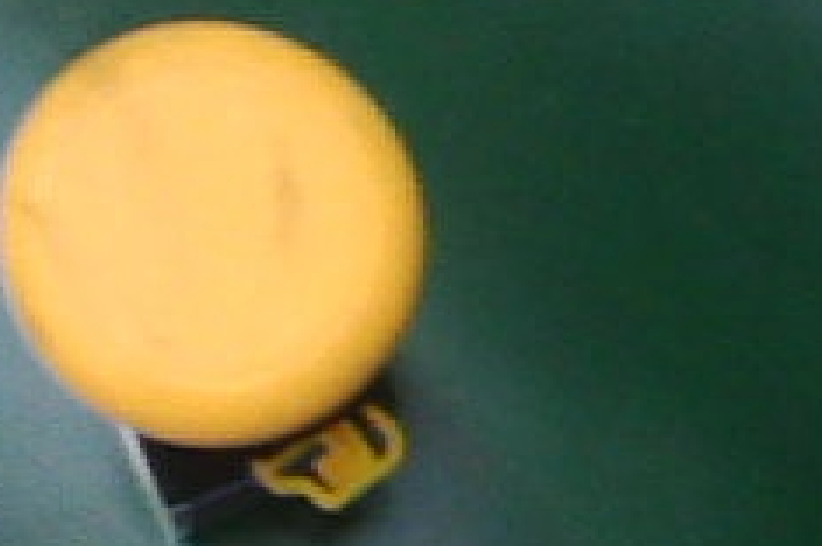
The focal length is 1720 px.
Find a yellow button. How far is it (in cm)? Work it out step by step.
Position in the image: (211, 204)
Edges: (211, 22), (211, 446)
Apparent size = 446 − 22 = 424 px
Physical size ≈ 3.1 cm
Depth = focal length × physical size ÷ apparent size = 1720 × 3.1 ÷ 424 = 12.6 cm
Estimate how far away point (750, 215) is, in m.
0.23
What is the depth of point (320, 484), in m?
0.21
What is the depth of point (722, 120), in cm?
23.1
